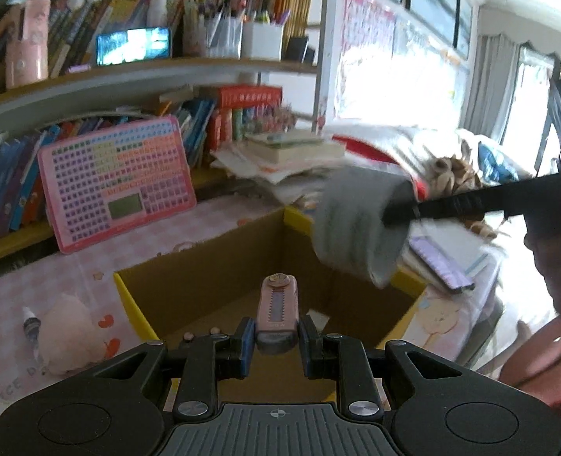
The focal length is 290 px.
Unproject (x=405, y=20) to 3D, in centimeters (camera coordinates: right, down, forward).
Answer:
(76.9, -131.6, 134.7)

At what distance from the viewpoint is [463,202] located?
0.14 meters

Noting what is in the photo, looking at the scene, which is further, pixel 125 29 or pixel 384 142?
pixel 384 142

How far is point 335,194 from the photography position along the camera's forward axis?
0.614 feet

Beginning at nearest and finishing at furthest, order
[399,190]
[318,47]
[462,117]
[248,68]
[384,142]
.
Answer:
1. [399,190]
2. [248,68]
3. [318,47]
4. [384,142]
5. [462,117]

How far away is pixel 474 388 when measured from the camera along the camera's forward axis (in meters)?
0.06

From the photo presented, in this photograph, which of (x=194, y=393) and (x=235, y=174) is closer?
(x=194, y=393)

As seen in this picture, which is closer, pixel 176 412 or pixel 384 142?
pixel 176 412

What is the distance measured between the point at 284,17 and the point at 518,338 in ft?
3.17

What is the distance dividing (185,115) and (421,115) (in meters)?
1.90

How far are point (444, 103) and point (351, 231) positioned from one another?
106.83 inches

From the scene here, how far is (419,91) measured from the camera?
1777 millimetres

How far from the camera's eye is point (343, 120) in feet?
4.48

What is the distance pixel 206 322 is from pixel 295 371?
0.13 metres

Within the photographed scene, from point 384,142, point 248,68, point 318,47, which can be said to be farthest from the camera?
point 384,142

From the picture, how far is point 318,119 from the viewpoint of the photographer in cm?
81.8

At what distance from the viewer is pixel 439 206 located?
6.29 inches

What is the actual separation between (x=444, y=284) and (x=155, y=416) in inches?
19.87

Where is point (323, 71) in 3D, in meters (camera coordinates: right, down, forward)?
(0.124, -0.454, 0.748)

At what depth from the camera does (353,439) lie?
0.05m

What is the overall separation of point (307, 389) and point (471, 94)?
12.373ft

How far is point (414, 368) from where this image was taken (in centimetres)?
7.0

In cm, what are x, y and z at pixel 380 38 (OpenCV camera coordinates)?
(54.2, -105.1, 128.6)
